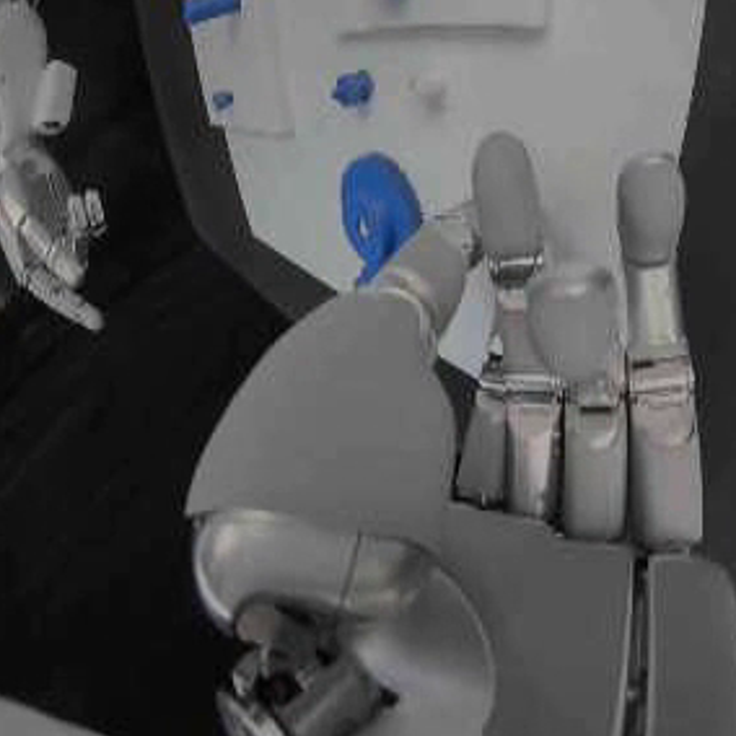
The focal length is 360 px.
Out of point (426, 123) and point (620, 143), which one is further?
point (426, 123)

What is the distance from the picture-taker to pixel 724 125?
0.221 ft

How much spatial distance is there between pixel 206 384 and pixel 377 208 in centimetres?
83.5

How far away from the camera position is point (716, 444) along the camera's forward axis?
0.427 feet

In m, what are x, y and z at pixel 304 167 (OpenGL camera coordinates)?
(-0.051, 0.118, -0.251)

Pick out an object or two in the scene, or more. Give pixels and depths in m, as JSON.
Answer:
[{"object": "disc", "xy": [377, 208], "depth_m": 0.192}]

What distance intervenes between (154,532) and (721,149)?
91.5cm

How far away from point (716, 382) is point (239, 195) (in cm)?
45.1

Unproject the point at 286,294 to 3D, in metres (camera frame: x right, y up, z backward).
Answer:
(-0.096, 0.067, -0.411)

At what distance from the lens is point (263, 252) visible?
1.343ft

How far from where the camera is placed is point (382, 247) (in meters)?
0.20

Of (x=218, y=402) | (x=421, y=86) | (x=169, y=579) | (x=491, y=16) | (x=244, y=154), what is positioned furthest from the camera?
(x=218, y=402)

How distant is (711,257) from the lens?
0.09 metres

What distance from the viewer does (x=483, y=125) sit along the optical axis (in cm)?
13.6

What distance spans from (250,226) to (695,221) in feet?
1.38

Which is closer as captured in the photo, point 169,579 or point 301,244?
point 301,244

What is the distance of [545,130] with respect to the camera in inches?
4.60

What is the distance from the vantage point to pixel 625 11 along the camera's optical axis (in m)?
0.07
